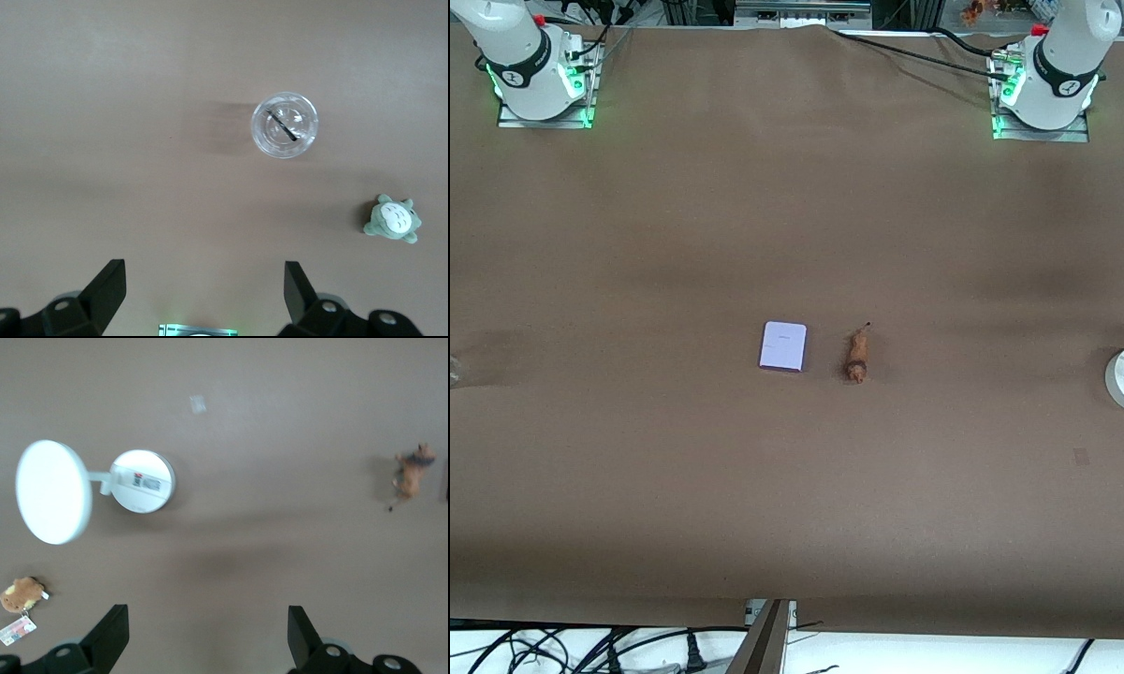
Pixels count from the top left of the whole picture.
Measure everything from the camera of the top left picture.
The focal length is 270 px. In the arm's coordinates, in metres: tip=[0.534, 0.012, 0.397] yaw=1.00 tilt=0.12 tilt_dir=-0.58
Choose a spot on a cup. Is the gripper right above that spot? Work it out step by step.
Cup: at (284, 125)
Going straight down, the gripper lands at: (218, 153)
Error right in the image ≈ 0.102 m
Error up in the image ≈ 0.065 m
Image right, in the arm's axes = (cos(yaw), sin(yaw)) = (cos(1.00), sin(1.00)) = (0.540, 0.841)
Image up, in the arm's axes = (-sin(yaw), cos(yaw)) = (-0.841, 0.540)
Move = error right × image right + error up × image up = 0.102 × (0.540, 0.841) + 0.065 × (-0.841, 0.540) = (0.000, 0.121) m
Goal = tip + move = (0.534, 0.012) + (0.000, 0.121) = (0.534, 0.133) m
Length of the move = √(0.000² + 0.121²) = 0.121 m
Lined up (within 0.02 m)? 0.121 ≥ 0.02, so no
